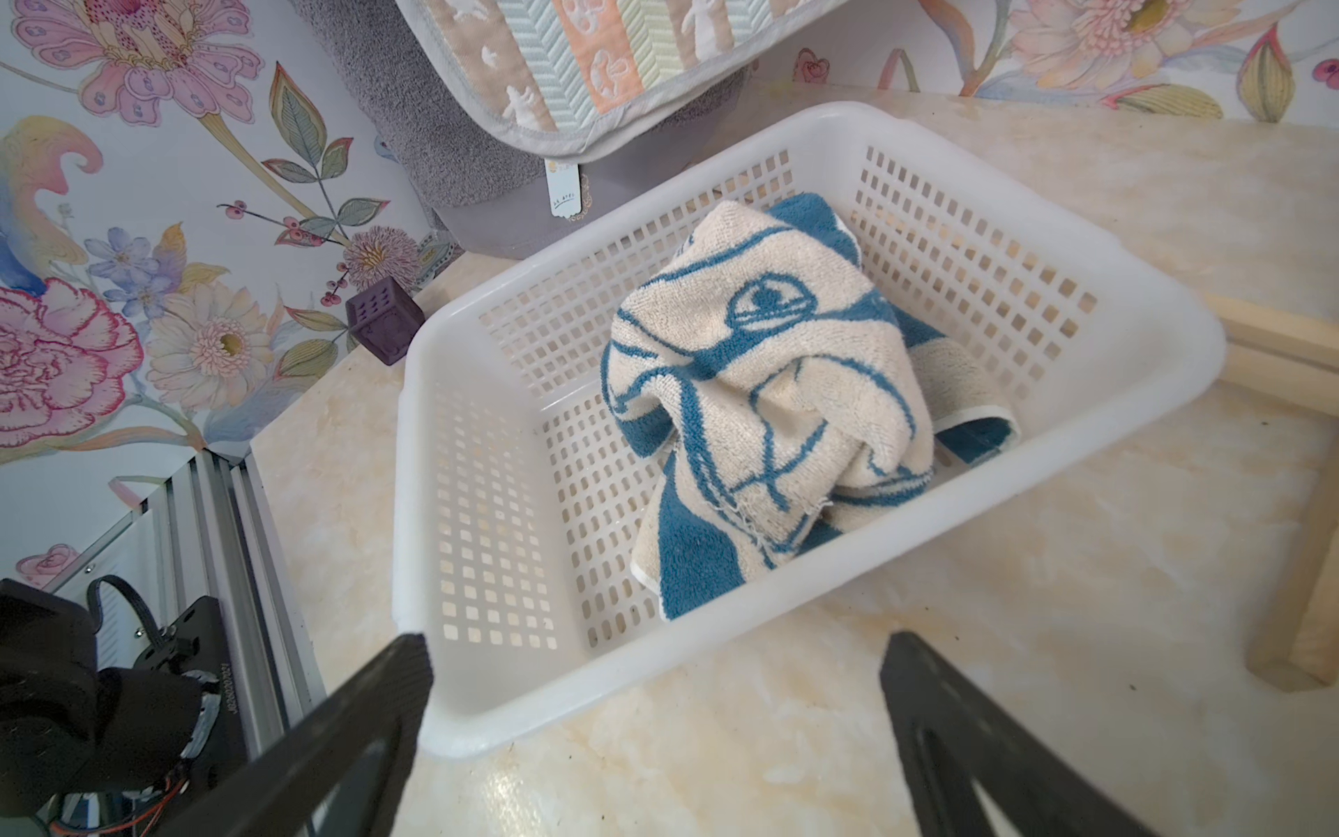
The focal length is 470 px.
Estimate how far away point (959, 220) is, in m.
0.259
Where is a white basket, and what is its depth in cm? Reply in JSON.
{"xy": [523, 483], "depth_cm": 33.3}
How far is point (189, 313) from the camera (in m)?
0.491
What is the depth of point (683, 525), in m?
0.242
